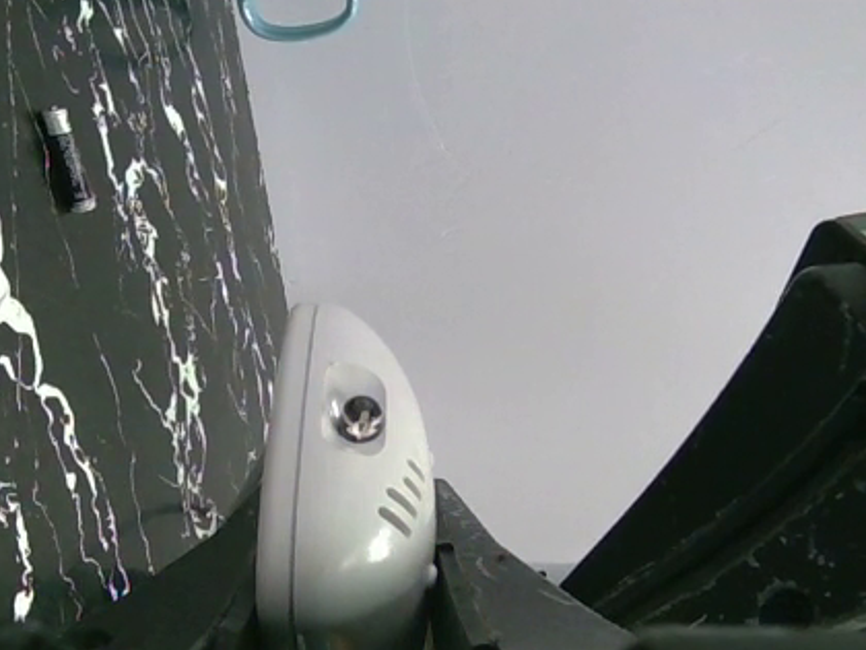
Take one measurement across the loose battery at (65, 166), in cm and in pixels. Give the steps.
Physical size ≈ 4.1 cm
Edges: (48, 111), (80, 211)
Size in pixels = √((80 − 48)² + (211 − 111)²) = 105 px
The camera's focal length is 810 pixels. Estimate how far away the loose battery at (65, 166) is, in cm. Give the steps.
Depth = focal length × physical size / size in pixels = 810 × 4.1 / 105 = 31.6 cm
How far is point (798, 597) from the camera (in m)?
0.13
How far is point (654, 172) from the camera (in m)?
0.68
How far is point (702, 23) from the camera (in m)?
0.63
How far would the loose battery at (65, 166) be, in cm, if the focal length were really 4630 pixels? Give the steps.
Depth = focal length × physical size / size in pixels = 4630 × 4.1 / 105 = 180.8 cm
